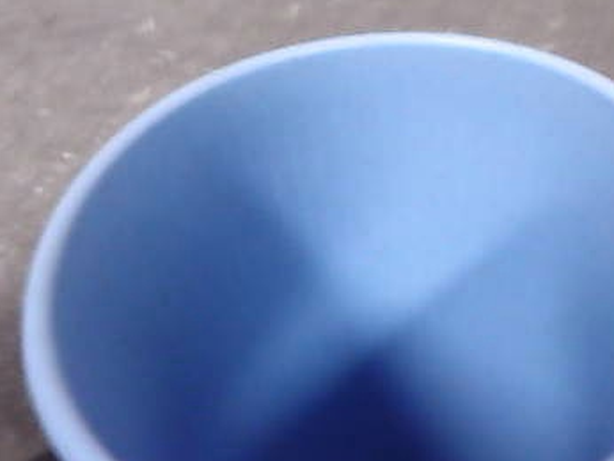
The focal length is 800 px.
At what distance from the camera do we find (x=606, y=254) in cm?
10.2

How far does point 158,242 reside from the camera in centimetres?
10.6

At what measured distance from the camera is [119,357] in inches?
3.86

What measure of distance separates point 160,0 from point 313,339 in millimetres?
515

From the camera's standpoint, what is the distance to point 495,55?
10.4 cm

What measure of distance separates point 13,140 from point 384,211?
1.427 ft

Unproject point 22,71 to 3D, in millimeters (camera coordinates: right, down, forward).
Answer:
(-189, -106, 567)

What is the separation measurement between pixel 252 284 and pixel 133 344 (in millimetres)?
26

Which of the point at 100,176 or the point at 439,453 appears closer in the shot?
the point at 100,176

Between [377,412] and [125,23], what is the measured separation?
49.8cm

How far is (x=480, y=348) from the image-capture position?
13.4 centimetres

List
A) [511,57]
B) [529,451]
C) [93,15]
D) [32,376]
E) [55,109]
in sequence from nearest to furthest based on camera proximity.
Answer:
[32,376]
[511,57]
[529,451]
[55,109]
[93,15]

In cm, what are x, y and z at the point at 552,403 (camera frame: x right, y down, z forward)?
(3.9, 2.8, 12.5)

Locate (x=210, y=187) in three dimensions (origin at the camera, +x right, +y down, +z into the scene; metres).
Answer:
(-0.013, -0.006, 0.111)

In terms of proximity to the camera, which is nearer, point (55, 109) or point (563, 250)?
point (563, 250)

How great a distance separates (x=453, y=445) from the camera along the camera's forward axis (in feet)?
0.486

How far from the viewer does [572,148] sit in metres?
0.102

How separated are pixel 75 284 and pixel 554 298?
0.067 m

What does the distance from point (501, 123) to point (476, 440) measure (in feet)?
0.211

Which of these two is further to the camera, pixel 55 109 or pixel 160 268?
pixel 55 109

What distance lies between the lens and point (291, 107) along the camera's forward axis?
0.114 metres

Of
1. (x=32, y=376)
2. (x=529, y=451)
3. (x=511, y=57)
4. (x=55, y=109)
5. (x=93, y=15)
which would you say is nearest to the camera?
(x=32, y=376)

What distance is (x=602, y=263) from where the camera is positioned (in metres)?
0.103
